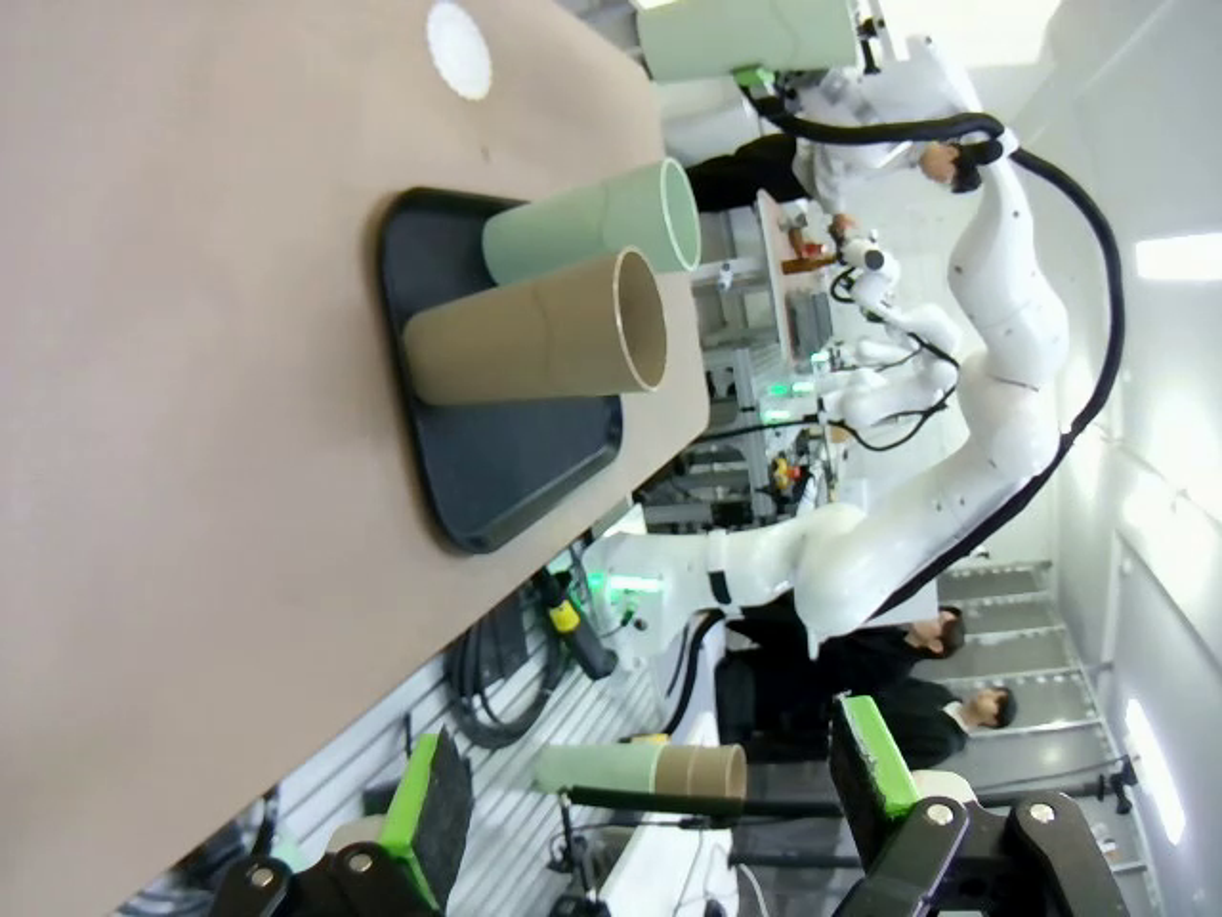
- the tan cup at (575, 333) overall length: 165 millimetres
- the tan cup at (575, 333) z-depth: 375 millimetres
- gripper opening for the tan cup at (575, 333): 70 millimetres
